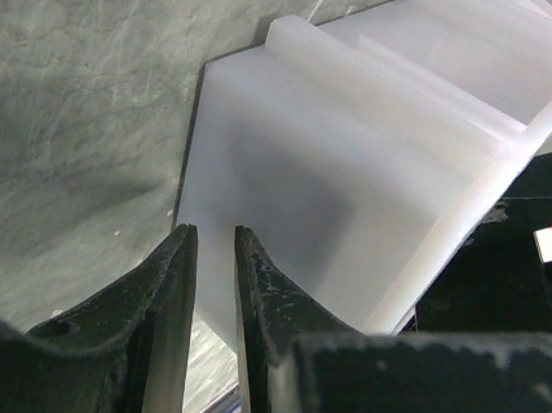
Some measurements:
(1) How far apart, point to point, are pixel x=453, y=284 and pixel x=471, y=249? (Unit: inches)
Solution: Approx. 0.6 in
(2) What's the camera's distance to pixel x=31, y=71? (Unit: inches)
Solution: Approx. 3.7 in
(3) Check: pixel x=202, y=404 nearer than 35 in to camera? Reply YES or NO.
Solution: YES
(4) Pixel x=471, y=249 is it farther from camera than pixel x=74, y=183? Reply YES or NO.
Solution: YES
(5) How far does pixel x=433, y=225 lie from the point of view of this shot? (Unit: inches)
Solution: Approx. 4.4 in
(6) How far apart, point to point, are pixel x=172, y=218 and pixel x=433, y=225? (Unit: inches)
Solution: Approx. 3.8 in
(7) What's the distance to pixel x=172, y=218 from the camera position? (Unit: inches)
Solution: Approx. 7.0 in
(8) Judge whether pixel x=453, y=284 lies more than 5 in away from the camera. Reply YES or NO.
Solution: YES
